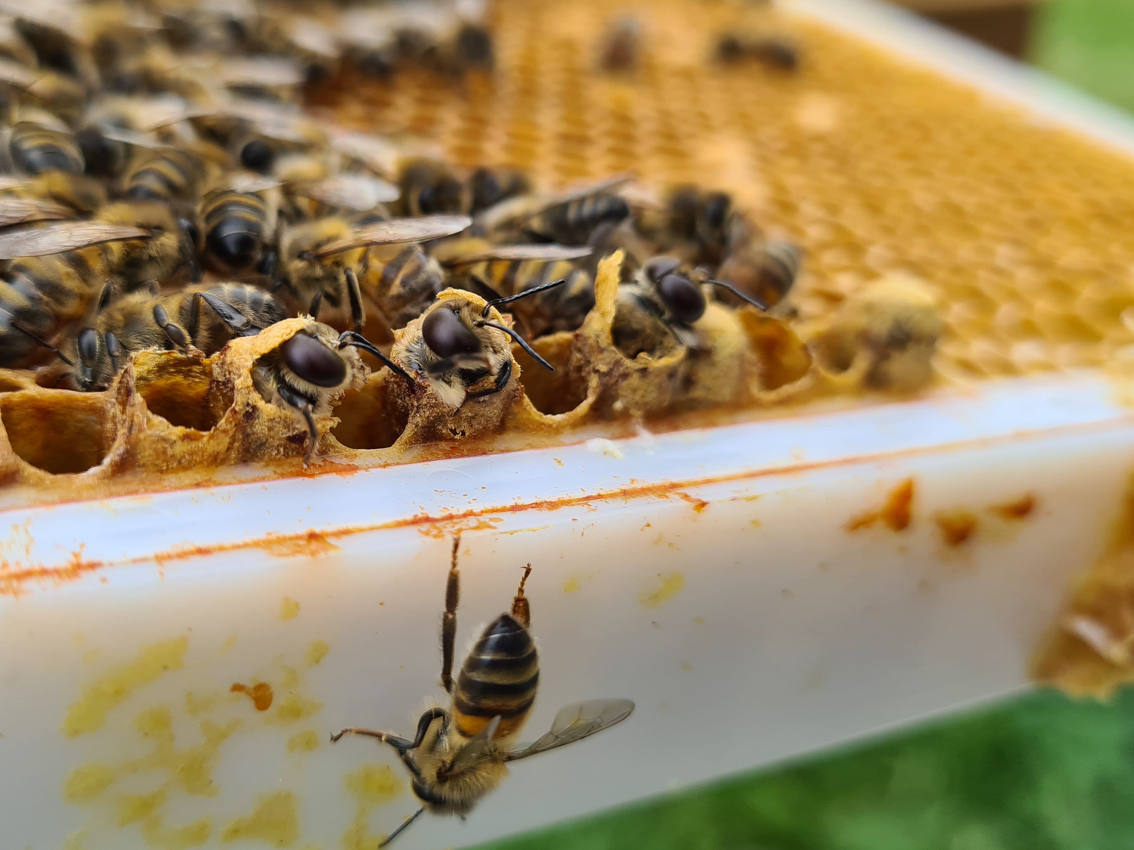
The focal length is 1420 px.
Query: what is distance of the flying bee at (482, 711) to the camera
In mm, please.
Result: 75 mm
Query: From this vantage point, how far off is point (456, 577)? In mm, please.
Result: 73 mm
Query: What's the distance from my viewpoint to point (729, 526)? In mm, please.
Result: 78 mm
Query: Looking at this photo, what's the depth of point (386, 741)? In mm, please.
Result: 76 mm
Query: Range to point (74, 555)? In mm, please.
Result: 69 mm
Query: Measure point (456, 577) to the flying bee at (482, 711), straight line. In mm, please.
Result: 8 mm
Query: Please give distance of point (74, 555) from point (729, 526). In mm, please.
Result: 35 mm
